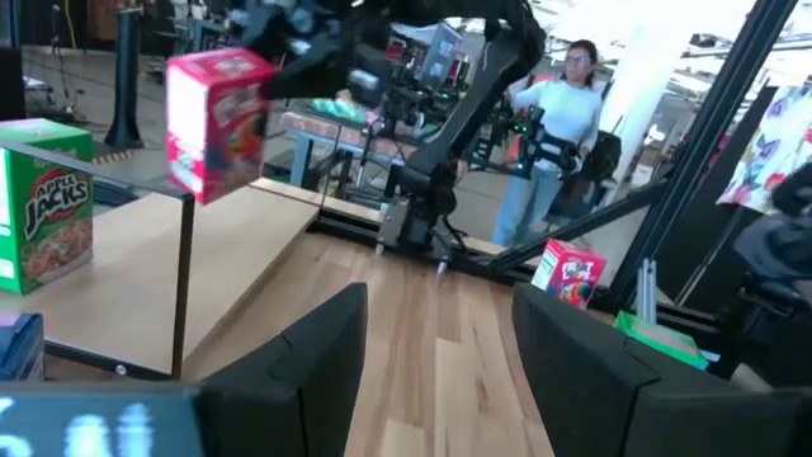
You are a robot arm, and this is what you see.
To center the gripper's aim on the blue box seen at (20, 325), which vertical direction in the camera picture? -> Down.
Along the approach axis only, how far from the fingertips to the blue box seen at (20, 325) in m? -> 0.072 m.
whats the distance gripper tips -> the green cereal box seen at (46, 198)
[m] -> 0.353 m.
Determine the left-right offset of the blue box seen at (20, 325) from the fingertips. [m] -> Left 0.197 m.
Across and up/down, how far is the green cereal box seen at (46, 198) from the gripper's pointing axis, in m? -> Left 0.288 m, down 0.027 m.
